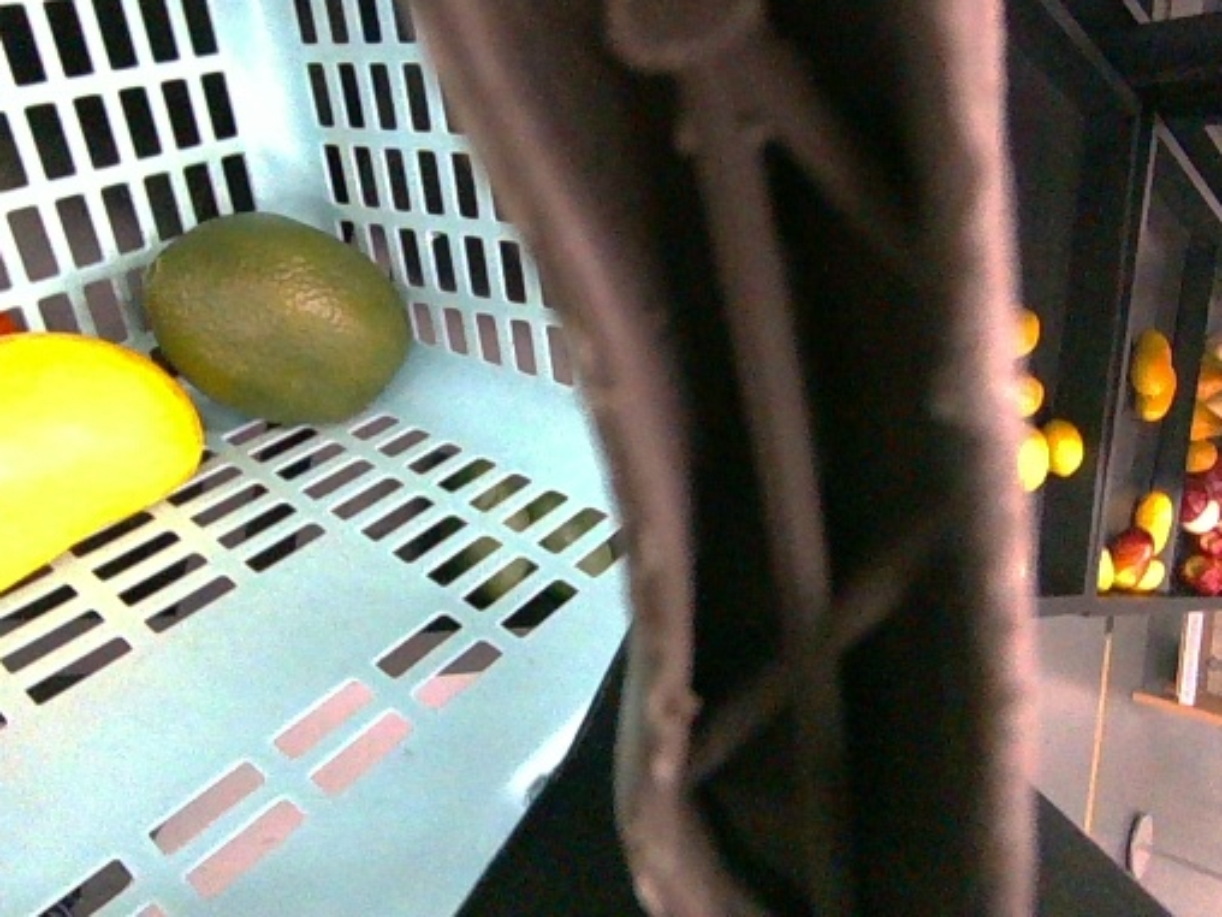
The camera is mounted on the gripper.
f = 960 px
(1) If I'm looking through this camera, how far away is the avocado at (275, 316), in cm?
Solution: 27.8cm
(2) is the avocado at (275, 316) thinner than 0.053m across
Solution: No
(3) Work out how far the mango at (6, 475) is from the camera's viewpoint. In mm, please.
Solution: 228mm
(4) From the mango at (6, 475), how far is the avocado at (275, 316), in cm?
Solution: 7.9cm
